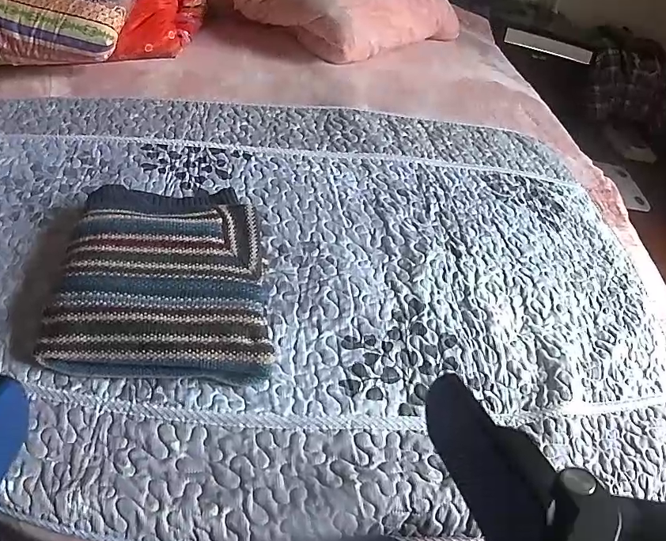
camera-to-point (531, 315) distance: 642mm
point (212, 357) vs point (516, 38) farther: Point (516, 38)
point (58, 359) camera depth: 449mm
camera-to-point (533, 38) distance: 1680mm
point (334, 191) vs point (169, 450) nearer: Point (169, 450)
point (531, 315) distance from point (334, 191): 350mm
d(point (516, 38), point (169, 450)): 1874mm
